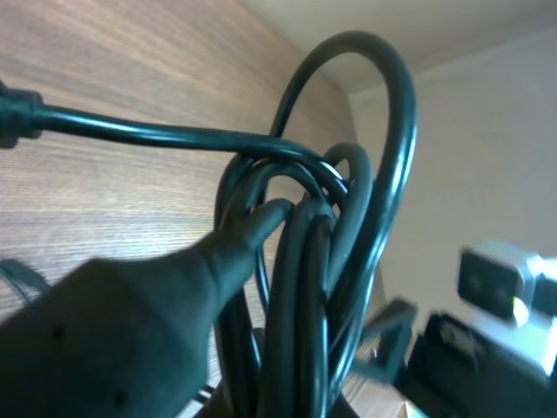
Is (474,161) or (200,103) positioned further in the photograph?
(474,161)

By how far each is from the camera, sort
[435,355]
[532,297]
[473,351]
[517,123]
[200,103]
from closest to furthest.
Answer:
1. [532,297]
2. [473,351]
3. [435,355]
4. [200,103]
5. [517,123]

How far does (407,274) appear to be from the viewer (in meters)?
0.929

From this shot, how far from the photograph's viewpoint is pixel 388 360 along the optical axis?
278 mm

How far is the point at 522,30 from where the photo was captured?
0.803 meters

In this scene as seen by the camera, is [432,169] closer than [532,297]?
No

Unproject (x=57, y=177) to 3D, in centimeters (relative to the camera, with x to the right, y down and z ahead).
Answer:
(-15.5, -2.2, 26.8)

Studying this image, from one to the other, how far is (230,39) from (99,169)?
0.302 m

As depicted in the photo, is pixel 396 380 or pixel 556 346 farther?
pixel 396 380

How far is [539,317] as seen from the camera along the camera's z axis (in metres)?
0.226

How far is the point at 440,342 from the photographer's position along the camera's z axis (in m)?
0.276

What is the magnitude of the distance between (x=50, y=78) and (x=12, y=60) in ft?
0.083

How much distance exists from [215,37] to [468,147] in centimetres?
64.4

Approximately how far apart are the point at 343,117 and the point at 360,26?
0.783 ft

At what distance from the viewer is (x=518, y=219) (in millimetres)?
816

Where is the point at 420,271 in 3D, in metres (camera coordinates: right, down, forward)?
(0.340, 0.150, 0.914)

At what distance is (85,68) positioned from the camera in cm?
30.6

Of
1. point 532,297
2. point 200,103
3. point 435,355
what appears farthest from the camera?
point 200,103

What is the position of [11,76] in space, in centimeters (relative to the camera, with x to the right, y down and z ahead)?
(-17.7, -8.8, 25.3)

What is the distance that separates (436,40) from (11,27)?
0.783 meters

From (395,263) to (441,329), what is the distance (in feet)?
2.260

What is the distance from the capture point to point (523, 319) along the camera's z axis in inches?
9.01

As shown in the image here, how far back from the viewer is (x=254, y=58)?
1.864 feet
